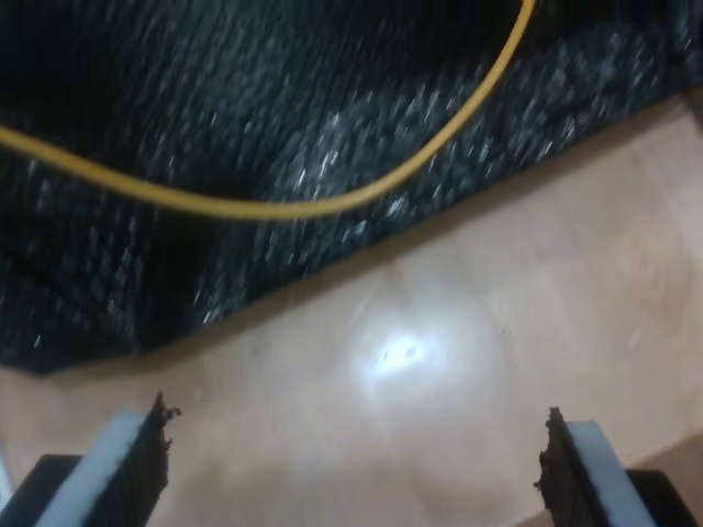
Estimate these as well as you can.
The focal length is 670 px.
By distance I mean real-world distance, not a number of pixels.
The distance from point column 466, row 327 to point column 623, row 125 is 0.143 meters.
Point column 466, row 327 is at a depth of 0.351 meters.
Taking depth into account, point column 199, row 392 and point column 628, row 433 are 0.220 meters apart.
